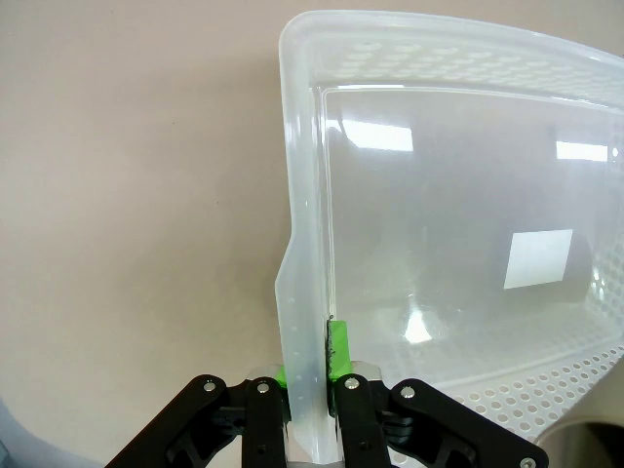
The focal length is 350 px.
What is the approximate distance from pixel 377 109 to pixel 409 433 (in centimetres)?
15.3

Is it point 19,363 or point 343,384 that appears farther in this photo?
point 19,363

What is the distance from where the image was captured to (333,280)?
0.687 ft

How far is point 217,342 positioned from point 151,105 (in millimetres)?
162

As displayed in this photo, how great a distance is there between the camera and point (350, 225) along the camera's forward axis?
20.0 centimetres

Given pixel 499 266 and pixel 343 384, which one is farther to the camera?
pixel 499 266

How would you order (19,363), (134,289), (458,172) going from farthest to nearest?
(19,363) > (134,289) > (458,172)

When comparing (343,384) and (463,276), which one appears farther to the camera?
(463,276)

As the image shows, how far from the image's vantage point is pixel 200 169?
0.195 m

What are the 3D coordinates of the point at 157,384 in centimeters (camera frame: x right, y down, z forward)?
(-12.7, 12.0, 25.6)

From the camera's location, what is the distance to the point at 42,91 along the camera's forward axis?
0.594 ft

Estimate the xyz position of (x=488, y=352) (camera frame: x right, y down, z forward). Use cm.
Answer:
(12.7, 8.1, 22.1)

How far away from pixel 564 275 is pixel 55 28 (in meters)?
0.395

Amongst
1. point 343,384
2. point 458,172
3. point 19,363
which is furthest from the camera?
point 19,363

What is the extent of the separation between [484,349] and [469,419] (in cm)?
16.4

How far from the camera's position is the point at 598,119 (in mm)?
164

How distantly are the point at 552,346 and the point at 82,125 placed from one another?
371 mm

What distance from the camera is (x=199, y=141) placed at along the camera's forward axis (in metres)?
0.190

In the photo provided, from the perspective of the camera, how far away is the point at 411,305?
214 mm

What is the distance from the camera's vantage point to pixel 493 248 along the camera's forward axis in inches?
7.81

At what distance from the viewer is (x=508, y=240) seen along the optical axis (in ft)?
0.644

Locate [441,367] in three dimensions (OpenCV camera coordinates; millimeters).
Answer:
(91, 90, 227)

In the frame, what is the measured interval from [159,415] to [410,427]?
0.073 m
